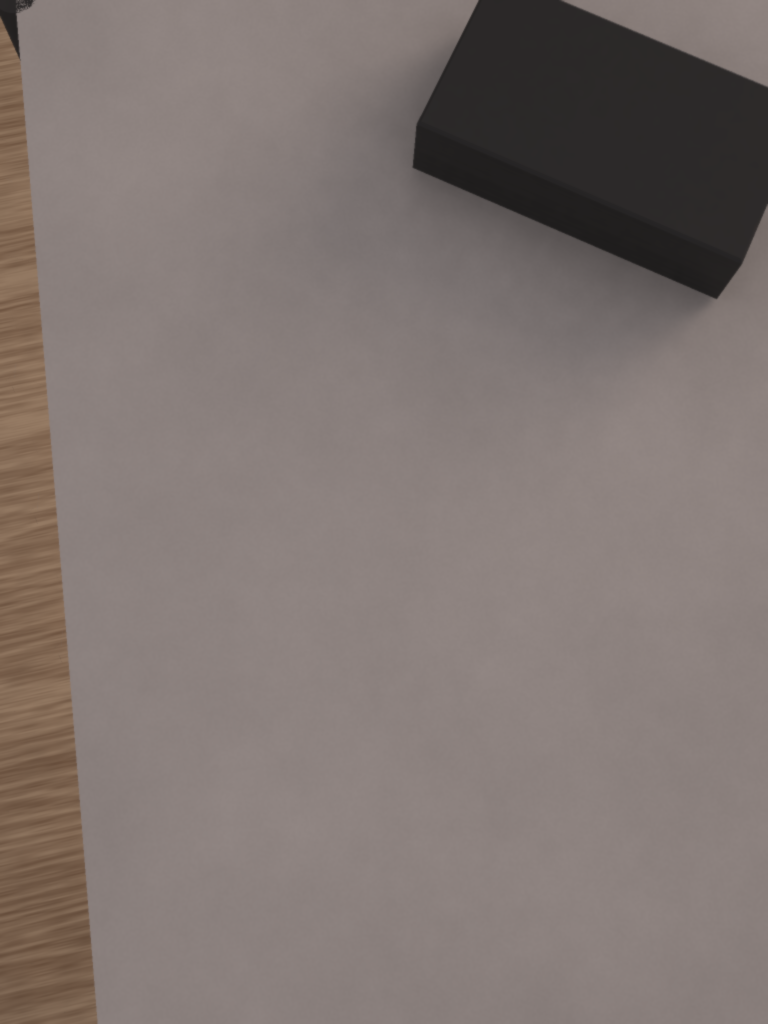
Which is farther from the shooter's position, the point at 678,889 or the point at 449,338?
the point at 449,338

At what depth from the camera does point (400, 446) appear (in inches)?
12.35

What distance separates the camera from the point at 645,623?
0.306 meters

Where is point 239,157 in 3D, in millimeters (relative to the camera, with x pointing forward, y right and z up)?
(329, -37, 90)

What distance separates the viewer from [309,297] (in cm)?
32.1

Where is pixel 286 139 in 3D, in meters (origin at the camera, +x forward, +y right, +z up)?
(0.331, -0.025, 0.095)

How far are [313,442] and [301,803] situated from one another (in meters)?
0.085

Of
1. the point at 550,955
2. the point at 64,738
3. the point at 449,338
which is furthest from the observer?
the point at 64,738

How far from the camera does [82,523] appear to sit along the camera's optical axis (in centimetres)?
30.8

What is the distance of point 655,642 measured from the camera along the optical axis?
0.999 ft

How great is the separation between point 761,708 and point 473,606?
0.232 feet

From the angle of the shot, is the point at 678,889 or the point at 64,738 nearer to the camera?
the point at 678,889

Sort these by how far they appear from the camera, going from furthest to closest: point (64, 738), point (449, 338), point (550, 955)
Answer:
point (64, 738) > point (449, 338) > point (550, 955)

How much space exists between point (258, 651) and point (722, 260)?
0.142 meters

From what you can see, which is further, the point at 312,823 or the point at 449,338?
the point at 449,338

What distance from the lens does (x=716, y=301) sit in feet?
1.061

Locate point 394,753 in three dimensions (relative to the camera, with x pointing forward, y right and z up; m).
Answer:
(0.298, 0.002, -0.055)

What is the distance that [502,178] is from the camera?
1.029 feet

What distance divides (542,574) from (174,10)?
175 mm

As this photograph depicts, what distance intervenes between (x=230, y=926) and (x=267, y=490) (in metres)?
0.100

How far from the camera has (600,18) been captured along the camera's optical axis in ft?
1.030

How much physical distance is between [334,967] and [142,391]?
14.1 centimetres

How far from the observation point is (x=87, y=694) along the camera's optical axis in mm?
299
